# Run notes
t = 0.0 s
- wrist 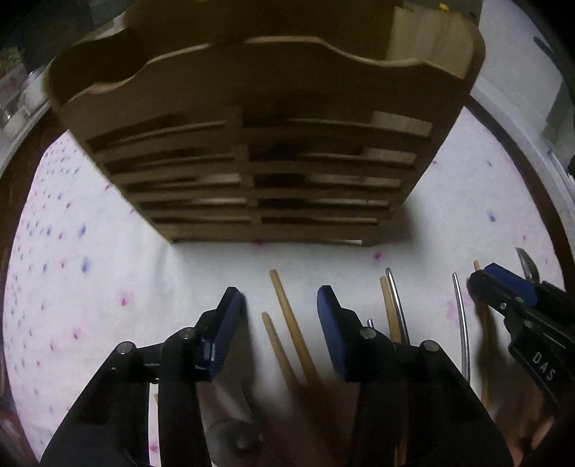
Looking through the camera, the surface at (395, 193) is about 8.7 cm away.
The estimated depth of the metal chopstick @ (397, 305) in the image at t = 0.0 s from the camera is 11.6 cm.
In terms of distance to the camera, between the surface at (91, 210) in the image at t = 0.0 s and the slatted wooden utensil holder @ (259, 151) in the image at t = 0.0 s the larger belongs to the surface at (91, 210) in the image at t = 0.0 s.
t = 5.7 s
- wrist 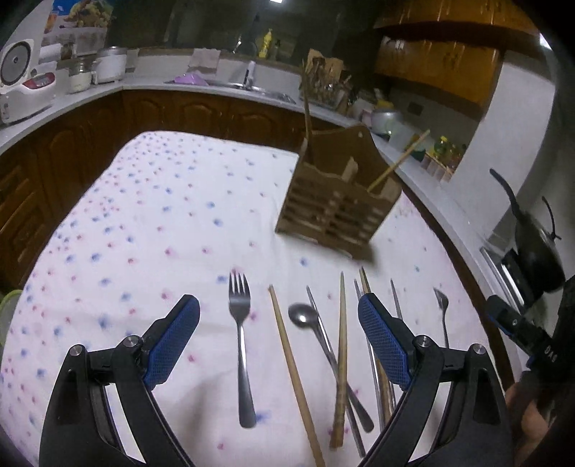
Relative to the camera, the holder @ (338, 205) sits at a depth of 28.8 cm.
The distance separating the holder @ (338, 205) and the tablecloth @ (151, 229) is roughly 25.3 cm.
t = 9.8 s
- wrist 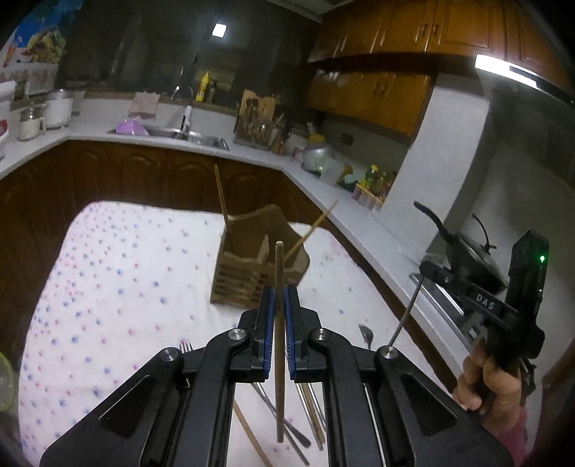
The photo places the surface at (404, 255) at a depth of 77.7 cm.
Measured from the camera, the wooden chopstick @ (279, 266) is 11.8 cm away.
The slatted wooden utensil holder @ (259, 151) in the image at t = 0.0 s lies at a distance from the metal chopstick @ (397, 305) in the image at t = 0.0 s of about 11.6 cm.
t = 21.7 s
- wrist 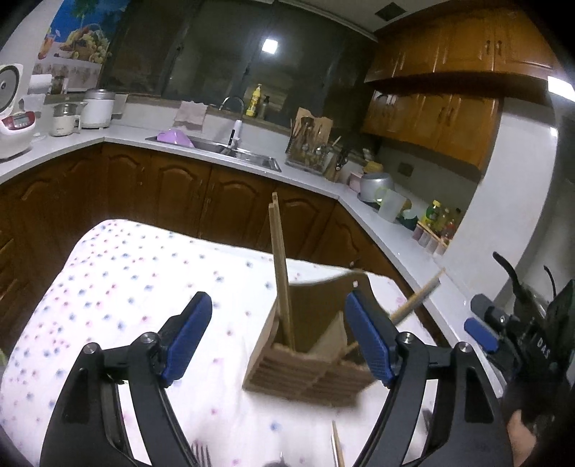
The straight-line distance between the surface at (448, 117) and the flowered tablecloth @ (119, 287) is 136.8 cm.
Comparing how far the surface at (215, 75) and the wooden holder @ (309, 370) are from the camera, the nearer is the wooden holder @ (309, 370).
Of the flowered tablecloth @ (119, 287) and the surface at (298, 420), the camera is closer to the surface at (298, 420).
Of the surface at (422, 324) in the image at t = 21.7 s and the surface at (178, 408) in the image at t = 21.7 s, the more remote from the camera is the surface at (422, 324) in the image at t = 21.7 s.
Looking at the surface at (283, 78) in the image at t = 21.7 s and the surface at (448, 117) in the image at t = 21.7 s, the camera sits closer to the surface at (448, 117) in the image at t = 21.7 s.
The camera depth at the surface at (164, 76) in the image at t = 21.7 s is 130.0 cm.
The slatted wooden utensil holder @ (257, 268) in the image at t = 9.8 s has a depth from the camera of 34.5 cm.
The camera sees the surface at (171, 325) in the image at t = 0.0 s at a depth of 11.5 cm.
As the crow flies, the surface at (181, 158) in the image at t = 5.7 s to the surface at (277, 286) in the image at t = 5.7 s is 33.9 cm.
